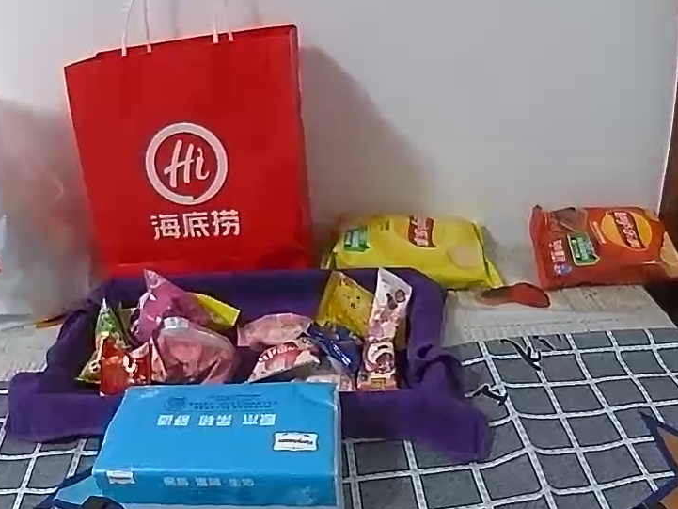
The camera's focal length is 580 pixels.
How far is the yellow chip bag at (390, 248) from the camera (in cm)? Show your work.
Physical size: about 16.4 cm
Edge pixels: (334, 245), (486, 255)
Size in the image = sqrt((486 - 334)^2 + (255 - 245)^2) = 152 px
Distance = focal length * physical size / size in the image = 580 * 16.4 / 152 = 62.6 cm
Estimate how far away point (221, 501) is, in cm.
34.0
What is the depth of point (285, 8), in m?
0.542
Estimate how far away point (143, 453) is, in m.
0.335
